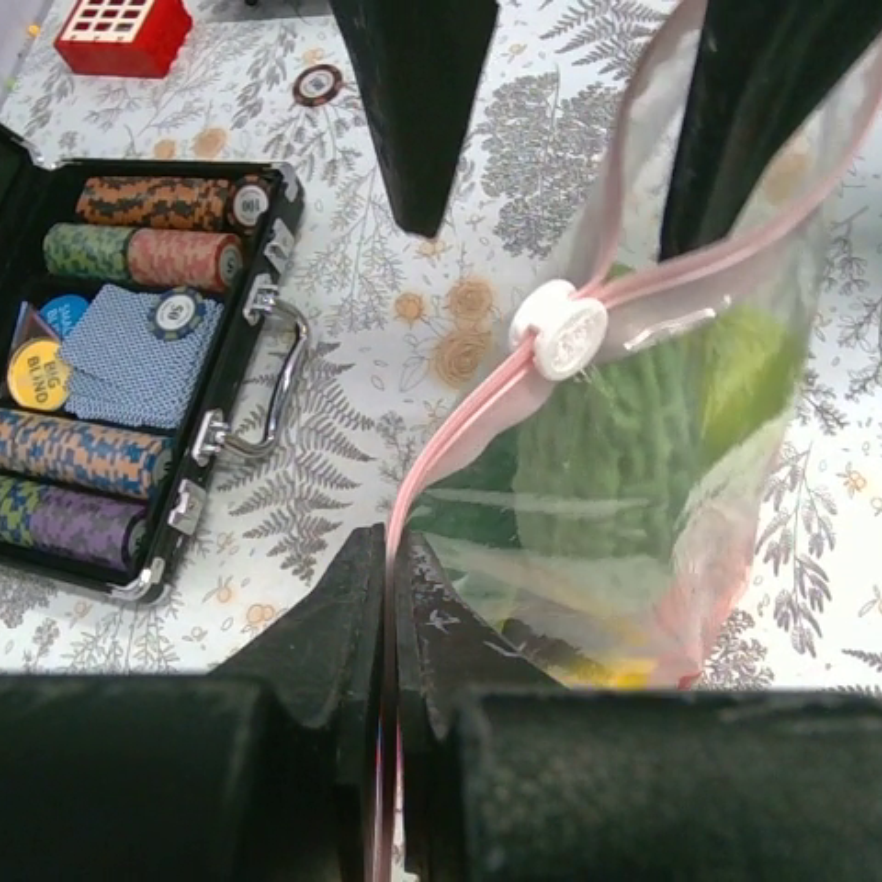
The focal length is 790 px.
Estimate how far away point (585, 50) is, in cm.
54.9
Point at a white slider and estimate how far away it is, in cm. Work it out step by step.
Pixel: (568, 339)
Edge pixels: (519, 306), (594, 354)
Apparent span = √((594 − 519)² + (354 − 306)²) = 89 px
Real span ≈ 1.6 cm
Depth = focal length × real span / apparent span = 790 × 1.6 / 89 = 14.2 cm
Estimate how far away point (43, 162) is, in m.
0.588
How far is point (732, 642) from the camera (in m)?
0.386
